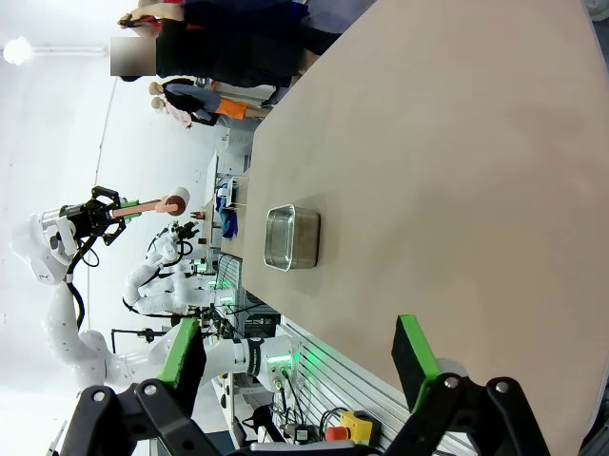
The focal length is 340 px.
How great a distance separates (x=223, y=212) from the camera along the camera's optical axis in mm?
2666

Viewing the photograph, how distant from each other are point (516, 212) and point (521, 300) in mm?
78

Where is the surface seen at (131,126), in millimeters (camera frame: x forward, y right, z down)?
(5071, -2896, -1776)

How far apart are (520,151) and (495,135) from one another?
0.121 feet

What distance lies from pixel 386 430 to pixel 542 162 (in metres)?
0.59

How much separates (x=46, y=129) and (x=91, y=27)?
1820mm

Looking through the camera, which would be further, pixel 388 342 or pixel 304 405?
pixel 304 405

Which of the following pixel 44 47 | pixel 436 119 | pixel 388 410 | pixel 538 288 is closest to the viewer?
pixel 538 288

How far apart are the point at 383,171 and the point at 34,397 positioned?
6.70 m

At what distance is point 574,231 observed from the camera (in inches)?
8.30

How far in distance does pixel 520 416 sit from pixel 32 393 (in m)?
6.89

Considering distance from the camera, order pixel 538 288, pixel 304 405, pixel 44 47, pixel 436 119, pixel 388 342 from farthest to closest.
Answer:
pixel 44 47 > pixel 304 405 > pixel 388 342 > pixel 436 119 > pixel 538 288

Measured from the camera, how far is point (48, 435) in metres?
3.43

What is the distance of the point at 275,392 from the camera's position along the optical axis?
1124mm

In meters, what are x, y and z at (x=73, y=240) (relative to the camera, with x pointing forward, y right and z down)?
(0.574, -0.456, 0.015)

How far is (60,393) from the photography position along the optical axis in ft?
14.50

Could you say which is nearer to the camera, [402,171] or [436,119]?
[436,119]

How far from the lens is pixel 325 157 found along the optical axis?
0.65 metres

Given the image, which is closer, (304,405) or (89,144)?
(304,405)

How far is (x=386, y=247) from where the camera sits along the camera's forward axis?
449 millimetres

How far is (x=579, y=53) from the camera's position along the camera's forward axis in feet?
0.63

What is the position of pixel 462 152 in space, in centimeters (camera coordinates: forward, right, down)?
(33.2, 16.5, -8.5)

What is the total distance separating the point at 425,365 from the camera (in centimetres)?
10.2
